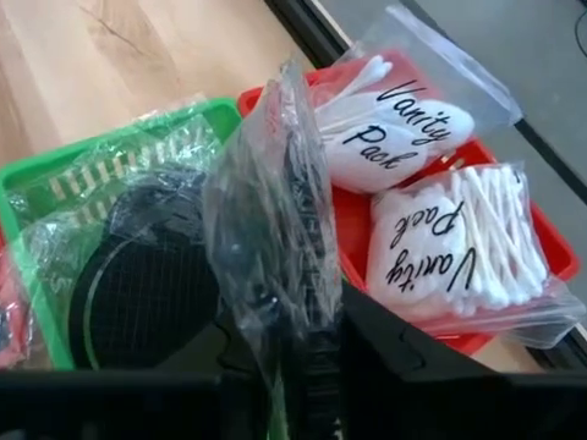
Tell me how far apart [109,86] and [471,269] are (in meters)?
0.233

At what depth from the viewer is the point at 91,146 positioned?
0.162 m

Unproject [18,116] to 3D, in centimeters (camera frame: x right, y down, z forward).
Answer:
(-16.3, -6.1, 22.2)

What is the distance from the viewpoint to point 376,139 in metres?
0.202

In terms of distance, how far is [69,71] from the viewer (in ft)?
0.800

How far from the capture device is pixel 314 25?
294mm

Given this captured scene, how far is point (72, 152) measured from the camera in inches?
6.26

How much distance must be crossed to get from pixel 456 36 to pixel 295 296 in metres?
2.170

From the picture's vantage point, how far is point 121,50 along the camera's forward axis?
0.857 feet

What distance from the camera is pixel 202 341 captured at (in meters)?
0.067

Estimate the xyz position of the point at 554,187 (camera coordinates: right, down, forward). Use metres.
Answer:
(1.017, -0.127, 1.629)

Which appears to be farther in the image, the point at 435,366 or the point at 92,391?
the point at 435,366

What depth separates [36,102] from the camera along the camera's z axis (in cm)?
22.8

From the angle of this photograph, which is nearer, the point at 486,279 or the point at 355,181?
the point at 486,279

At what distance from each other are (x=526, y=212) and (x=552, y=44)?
238.0 centimetres

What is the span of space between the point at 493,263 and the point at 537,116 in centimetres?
195.2

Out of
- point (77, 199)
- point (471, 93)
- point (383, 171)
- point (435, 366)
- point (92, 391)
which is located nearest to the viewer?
point (92, 391)
